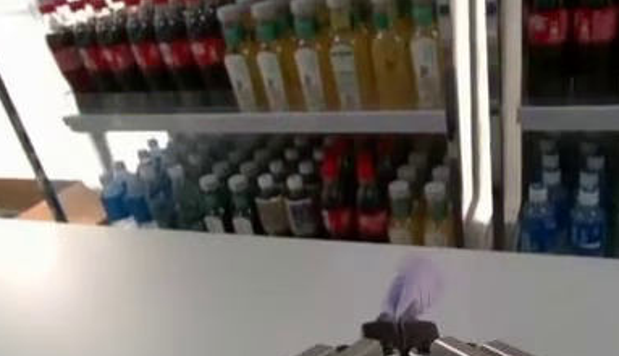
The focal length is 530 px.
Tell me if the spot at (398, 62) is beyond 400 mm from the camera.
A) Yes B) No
A)
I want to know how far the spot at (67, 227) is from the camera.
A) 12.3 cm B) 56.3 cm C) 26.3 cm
B)
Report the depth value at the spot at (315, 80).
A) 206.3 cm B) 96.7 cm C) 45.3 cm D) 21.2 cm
B)
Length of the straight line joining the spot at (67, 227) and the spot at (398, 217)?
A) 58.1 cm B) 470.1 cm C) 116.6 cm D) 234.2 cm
A)
